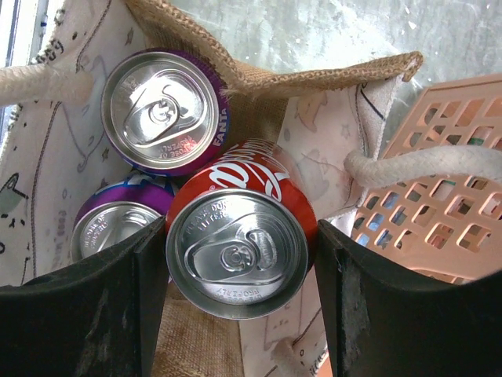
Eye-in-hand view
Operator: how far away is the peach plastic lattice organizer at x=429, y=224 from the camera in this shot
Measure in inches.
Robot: 8in.
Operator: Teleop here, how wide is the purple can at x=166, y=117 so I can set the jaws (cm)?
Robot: 6cm.
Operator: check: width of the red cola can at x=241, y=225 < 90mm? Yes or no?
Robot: Yes.
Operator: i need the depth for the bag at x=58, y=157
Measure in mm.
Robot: 141mm.
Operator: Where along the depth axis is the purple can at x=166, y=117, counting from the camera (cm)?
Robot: 14cm.
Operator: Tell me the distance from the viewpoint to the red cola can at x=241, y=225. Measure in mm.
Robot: 110mm.
